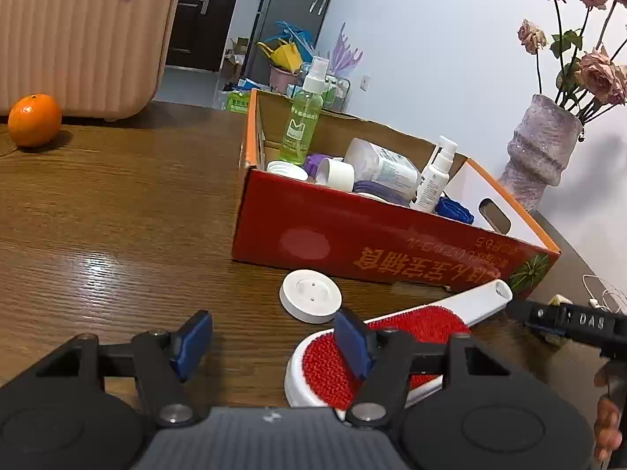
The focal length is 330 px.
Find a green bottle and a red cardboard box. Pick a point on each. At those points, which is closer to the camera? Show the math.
Green bottle: at (308, 99), depth ≈ 33.2 cm
Red cardboard box: at (293, 225), depth ≈ 20.7 cm
Compare the depths: 20.7 < 33.2
Closer: red cardboard box
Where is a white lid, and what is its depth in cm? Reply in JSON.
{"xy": [310, 296], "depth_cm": 20.5}
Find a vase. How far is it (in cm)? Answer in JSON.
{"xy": [543, 141], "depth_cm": 43.9}
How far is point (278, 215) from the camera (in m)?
0.20
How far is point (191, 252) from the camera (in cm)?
22.3
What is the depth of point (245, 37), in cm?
377.3
